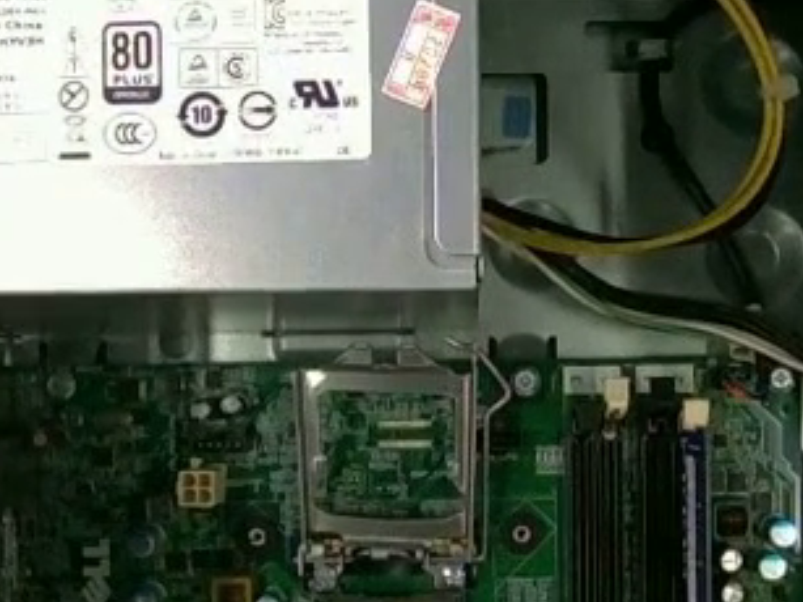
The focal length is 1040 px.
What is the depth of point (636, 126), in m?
0.305
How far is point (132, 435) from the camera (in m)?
0.294
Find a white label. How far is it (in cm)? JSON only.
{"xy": [121, 24], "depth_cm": 15.3}
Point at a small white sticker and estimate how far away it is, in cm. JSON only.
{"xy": [430, 32], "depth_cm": 15.3}
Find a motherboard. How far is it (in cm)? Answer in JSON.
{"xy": [268, 569], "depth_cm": 29.4}
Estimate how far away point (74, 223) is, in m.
0.153
